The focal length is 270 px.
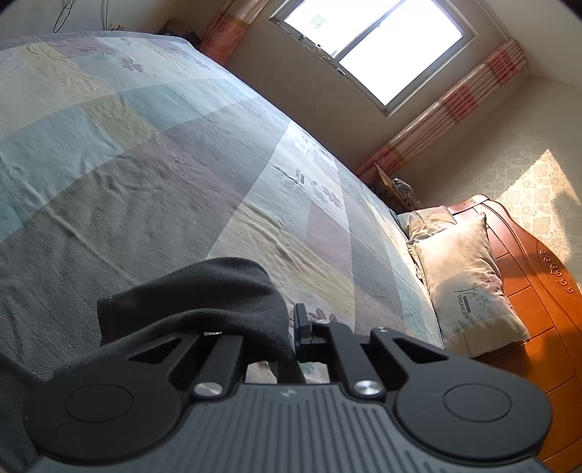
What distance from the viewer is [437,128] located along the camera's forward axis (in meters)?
2.006

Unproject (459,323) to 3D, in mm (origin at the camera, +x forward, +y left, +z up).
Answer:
(872, -662, -296)

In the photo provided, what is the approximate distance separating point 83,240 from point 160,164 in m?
0.232

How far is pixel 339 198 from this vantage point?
1051 millimetres

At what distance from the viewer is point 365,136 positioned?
7.465ft

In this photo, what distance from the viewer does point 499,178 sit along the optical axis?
1.511 m

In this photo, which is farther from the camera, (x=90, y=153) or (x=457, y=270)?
(x=457, y=270)

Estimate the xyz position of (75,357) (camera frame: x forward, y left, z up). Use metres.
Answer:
(0.193, 0.215, -0.112)

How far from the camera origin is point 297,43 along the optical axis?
1.855 meters

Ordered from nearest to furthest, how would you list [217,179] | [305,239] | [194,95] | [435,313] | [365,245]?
[217,179], [305,239], [194,95], [365,245], [435,313]

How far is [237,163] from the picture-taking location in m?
0.644

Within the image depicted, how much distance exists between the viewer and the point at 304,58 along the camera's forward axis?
1937 millimetres

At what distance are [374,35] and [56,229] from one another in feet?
8.781

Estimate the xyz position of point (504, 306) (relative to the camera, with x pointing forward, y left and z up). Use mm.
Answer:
(793, -844, -232)

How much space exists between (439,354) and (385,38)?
107.31 inches

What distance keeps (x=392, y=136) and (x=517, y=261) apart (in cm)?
164.5

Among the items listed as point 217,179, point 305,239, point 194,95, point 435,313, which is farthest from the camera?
point 435,313

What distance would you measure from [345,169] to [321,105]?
1013 millimetres

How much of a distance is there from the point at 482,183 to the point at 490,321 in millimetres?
1371

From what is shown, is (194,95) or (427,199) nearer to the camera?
(194,95)

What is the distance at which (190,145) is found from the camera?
1.809 ft

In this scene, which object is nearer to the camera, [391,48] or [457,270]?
[457,270]

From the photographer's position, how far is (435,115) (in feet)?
6.350
